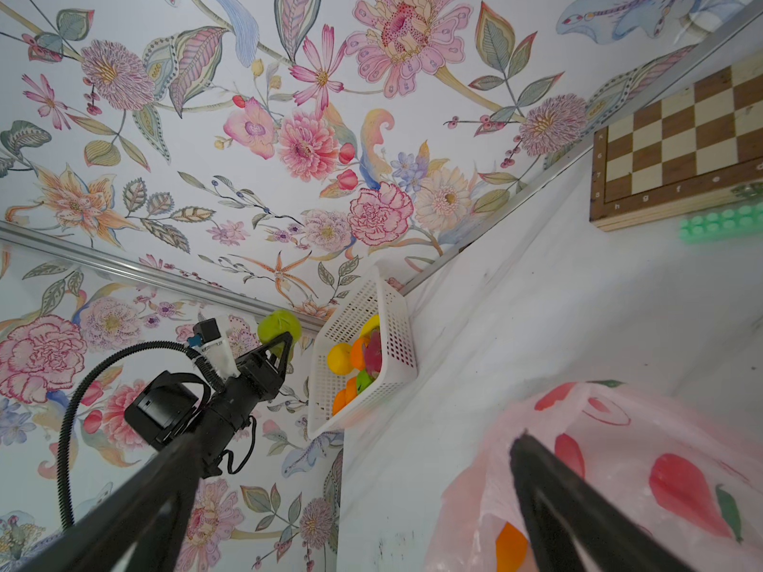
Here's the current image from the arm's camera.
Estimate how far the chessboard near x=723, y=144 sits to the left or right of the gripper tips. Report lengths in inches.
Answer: 13.2 in right
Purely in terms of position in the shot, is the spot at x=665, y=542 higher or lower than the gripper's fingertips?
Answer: lower
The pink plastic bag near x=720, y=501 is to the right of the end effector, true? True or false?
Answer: true
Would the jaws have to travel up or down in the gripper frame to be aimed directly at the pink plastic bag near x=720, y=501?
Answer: down
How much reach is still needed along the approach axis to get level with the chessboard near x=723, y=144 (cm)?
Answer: approximately 24.9 cm
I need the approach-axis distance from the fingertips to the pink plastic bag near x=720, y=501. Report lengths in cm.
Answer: approximately 9.1 cm
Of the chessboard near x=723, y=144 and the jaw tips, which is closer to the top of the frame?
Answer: the chessboard near x=723, y=144
